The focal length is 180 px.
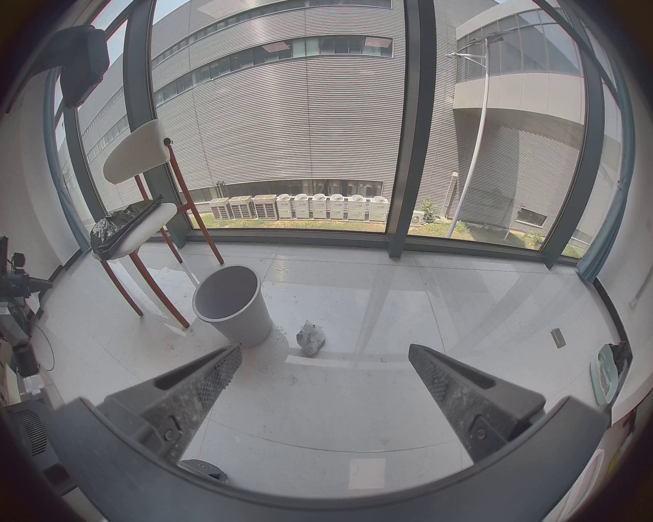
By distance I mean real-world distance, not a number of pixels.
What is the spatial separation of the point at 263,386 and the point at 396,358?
0.45 metres

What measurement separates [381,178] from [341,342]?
30.35 inches

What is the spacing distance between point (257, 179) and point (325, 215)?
432 millimetres

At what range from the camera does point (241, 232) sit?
1056mm

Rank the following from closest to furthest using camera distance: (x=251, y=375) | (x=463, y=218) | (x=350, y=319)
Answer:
(x=251, y=375) → (x=350, y=319) → (x=463, y=218)

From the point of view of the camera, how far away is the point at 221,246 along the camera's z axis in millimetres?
1036

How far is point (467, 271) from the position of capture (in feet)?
2.67

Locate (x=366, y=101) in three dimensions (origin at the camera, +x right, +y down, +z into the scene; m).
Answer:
(0.179, -0.705, 0.602)

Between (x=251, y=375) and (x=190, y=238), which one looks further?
(x=190, y=238)

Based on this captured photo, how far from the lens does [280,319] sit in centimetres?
66.2

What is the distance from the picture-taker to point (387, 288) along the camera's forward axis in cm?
76.3

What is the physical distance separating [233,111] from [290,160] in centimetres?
40.2

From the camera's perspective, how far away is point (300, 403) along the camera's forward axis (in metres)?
0.44

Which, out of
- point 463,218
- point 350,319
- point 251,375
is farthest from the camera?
point 463,218

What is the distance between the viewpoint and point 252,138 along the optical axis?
745mm

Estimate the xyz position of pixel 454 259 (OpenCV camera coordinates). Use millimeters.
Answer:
(748, -14, 891)

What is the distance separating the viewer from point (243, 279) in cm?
57.6

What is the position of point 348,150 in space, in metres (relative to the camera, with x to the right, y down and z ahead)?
(0.106, -0.529, 0.755)

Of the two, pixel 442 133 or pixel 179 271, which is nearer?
pixel 442 133

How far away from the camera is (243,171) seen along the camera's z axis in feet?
2.81

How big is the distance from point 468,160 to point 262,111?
105.4 centimetres

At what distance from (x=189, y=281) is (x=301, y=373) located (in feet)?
2.53

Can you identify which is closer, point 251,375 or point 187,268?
point 251,375
